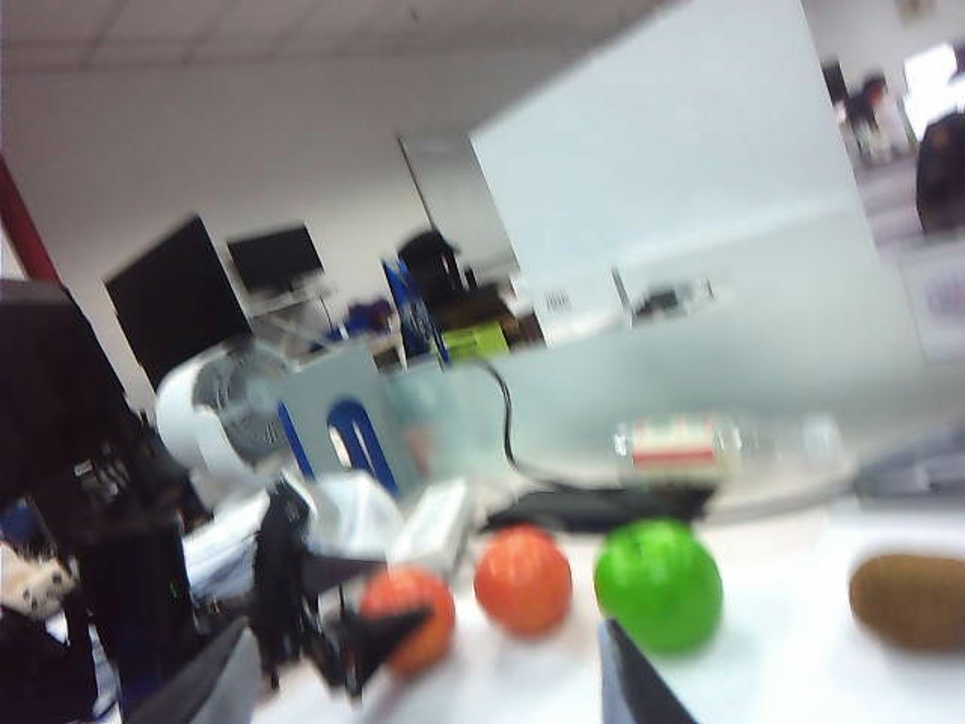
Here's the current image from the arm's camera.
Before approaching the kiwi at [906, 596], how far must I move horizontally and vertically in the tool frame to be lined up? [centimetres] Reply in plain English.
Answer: Aligning the claw with the kiwi at [906, 596] in the gripper frame takes 21.6 centimetres right and 20.3 centimetres down.
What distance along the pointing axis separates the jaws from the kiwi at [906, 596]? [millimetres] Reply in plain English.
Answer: The forward distance from the fingertips along the approach axis to the kiwi at [906, 596] is 177 millimetres.
